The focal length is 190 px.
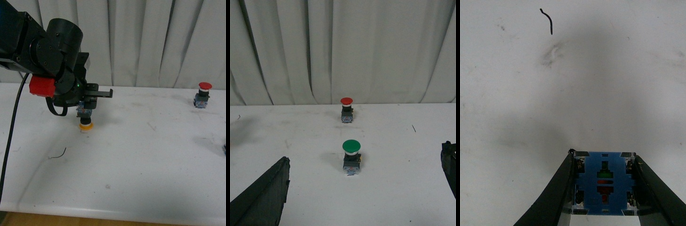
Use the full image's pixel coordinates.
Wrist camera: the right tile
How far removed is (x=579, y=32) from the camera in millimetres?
199

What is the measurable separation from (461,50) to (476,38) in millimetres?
20

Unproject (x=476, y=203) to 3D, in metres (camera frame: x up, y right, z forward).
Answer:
(-0.076, -0.082, 0.161)

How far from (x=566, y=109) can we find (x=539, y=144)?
41 millimetres

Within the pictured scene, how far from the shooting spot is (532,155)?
169 millimetres

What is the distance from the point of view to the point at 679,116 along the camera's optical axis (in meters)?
0.17

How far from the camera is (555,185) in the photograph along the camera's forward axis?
2.94 inches

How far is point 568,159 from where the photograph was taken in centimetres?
8.8

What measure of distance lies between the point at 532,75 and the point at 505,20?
0.07m

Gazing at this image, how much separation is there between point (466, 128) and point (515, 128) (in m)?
0.04

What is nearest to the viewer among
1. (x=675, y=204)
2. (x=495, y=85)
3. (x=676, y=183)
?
(x=675, y=204)

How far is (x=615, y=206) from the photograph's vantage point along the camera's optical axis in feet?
0.29

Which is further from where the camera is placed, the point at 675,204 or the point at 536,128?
the point at 536,128

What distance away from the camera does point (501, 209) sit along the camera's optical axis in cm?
15.9

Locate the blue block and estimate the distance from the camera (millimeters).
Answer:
(603, 182), 91 millimeters

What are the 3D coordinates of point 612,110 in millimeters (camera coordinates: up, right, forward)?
(2, 38, 176)

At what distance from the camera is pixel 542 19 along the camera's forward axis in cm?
20.5

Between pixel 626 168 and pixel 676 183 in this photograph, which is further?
pixel 676 183
